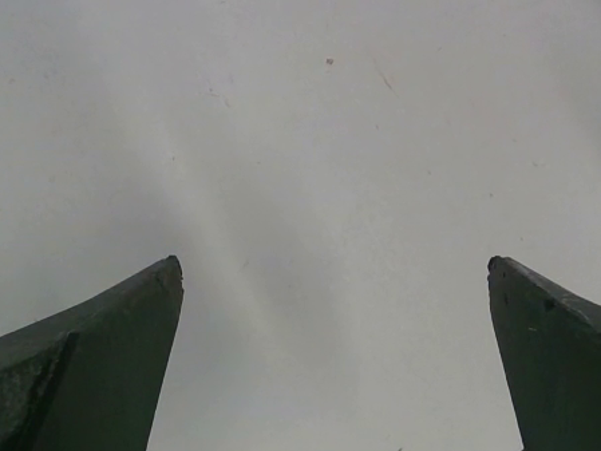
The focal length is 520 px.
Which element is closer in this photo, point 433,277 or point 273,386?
point 273,386

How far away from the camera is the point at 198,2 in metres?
0.28

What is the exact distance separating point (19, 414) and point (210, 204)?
0.642 feet

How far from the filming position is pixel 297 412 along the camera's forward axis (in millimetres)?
266

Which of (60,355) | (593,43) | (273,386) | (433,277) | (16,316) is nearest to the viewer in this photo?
(60,355)

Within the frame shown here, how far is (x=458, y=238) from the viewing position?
30.1cm

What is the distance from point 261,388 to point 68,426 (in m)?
0.18

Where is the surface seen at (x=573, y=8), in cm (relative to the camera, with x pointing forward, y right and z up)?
(34.9, 19.3, 15.3)

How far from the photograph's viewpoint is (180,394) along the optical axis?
0.25 meters

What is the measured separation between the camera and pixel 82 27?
26.8cm

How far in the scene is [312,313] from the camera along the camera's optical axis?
0.901ft

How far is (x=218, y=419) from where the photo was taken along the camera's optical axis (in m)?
0.26

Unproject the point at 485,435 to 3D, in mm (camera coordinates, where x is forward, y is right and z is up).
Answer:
(288, 103, -118)

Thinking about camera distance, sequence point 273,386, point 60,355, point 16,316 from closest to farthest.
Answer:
point 60,355 → point 16,316 → point 273,386

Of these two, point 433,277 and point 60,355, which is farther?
point 433,277

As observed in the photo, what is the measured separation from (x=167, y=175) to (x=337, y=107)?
0.10 meters

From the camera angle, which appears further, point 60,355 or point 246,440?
point 246,440

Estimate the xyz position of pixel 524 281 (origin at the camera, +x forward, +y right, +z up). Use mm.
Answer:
(117, 52, -13)

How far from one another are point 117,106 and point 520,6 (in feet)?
0.87

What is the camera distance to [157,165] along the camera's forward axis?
0.27m

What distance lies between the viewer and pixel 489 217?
30.8 cm

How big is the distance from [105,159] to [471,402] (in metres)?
0.23

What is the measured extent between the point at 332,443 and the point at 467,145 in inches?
7.35
